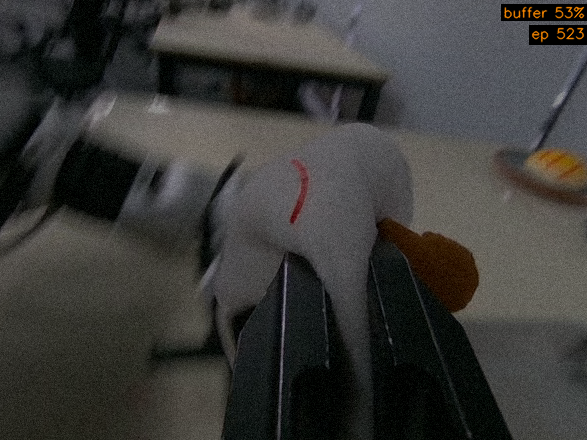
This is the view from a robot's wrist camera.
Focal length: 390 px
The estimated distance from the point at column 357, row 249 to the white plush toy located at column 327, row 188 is 1.8 cm.
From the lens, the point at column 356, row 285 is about 6.8 cm away.
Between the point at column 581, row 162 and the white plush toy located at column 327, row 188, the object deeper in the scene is the point at column 581, row 162.
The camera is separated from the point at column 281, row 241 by 8.7 cm.
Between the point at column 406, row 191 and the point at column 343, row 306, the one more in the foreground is the point at column 343, row 306.
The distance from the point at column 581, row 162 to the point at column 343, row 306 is 68.5 cm.
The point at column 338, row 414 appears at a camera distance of 6.2 cm.
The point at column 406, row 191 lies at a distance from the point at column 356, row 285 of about 5.1 cm.
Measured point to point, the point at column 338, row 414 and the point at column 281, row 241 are 3.7 cm apart.
